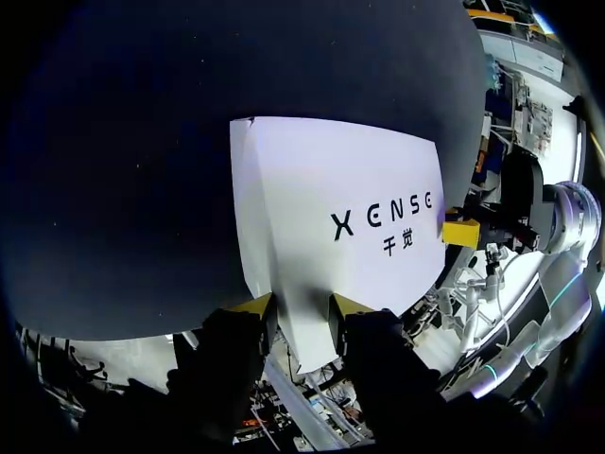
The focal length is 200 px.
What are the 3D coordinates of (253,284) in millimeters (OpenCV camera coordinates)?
(-40, 50, 152)

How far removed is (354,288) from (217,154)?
5.13 inches

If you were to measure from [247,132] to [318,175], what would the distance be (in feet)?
0.148

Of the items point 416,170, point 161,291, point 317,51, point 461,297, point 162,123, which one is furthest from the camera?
point 461,297

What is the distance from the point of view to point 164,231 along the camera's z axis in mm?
122

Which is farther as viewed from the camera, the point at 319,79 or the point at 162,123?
the point at 319,79

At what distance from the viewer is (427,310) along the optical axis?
1608 millimetres

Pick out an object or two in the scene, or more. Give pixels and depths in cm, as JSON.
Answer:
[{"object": "box", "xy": [331, 209], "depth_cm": 11.5}]

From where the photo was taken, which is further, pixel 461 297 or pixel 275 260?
pixel 461 297

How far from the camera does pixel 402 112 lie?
18.3 centimetres

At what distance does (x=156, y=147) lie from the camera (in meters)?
0.095

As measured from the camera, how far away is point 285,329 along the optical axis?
11.5 cm

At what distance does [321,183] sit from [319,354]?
4.75 inches

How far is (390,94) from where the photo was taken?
16.4 cm

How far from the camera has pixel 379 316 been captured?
82mm

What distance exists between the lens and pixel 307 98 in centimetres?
13.1

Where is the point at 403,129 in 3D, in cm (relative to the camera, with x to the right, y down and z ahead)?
(11.6, -11.0, 19.6)

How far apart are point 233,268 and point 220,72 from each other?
15.8 cm
